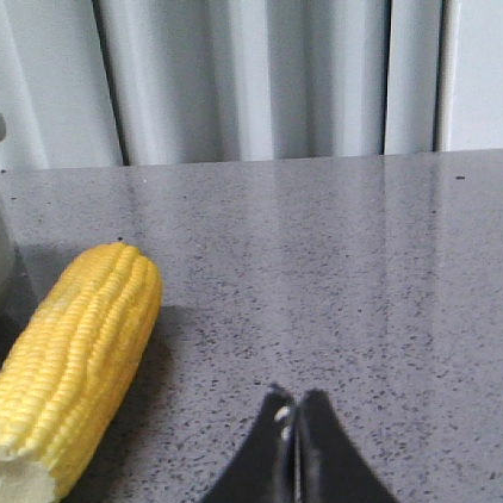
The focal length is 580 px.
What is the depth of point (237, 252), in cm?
42.2
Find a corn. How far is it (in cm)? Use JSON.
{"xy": [50, 404], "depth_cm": 20.4}
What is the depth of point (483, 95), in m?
0.64
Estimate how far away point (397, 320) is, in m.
0.32
